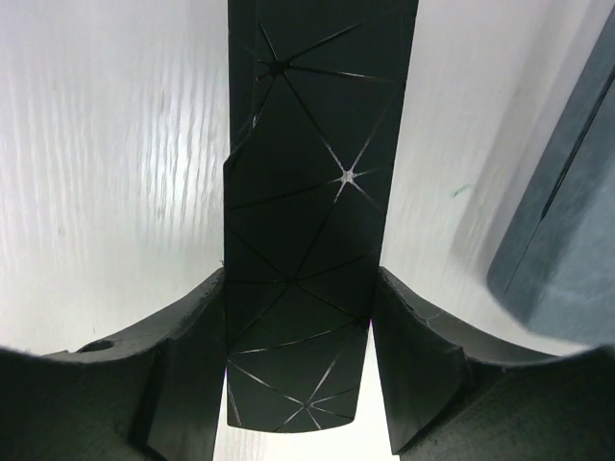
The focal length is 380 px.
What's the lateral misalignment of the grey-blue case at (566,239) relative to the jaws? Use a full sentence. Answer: Relative to the jaws, the side-to-side position of the grey-blue case at (566,239) is 0.092 m right.
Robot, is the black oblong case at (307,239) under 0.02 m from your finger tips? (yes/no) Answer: no
